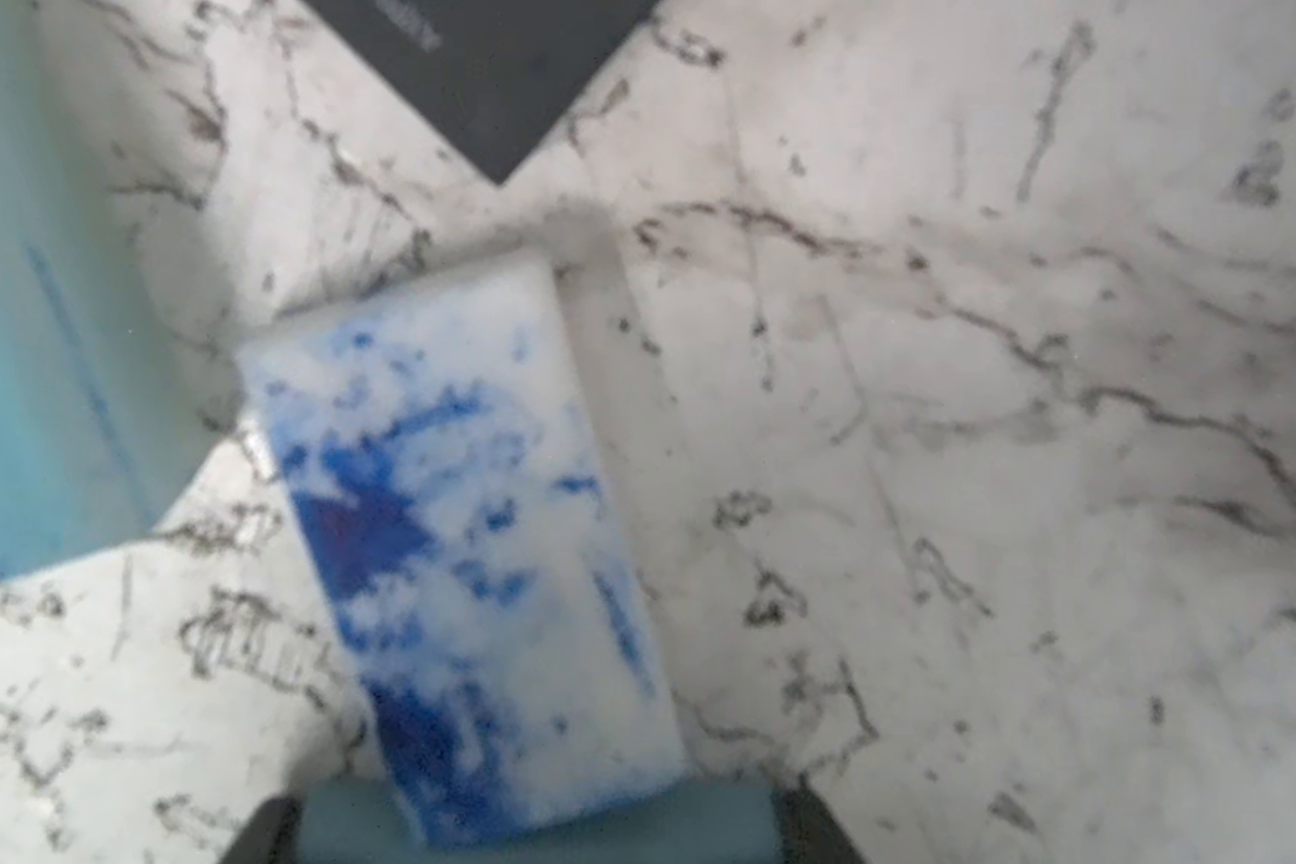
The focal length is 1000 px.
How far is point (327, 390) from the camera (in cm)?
7.6
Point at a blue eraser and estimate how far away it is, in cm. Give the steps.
Location: (421, 399)
Edge pixels: (387, 292), (548, 825)
Span in the image = sqrt((548 - 387)**2 + (825 - 292)**2) = 557 px
Actual span ~ 4.5 cm
Distance = focal length * actual span / span in the image = 1000 * 4.5 / 557 = 8.1 cm
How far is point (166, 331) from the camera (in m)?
0.08
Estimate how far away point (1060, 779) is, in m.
0.10
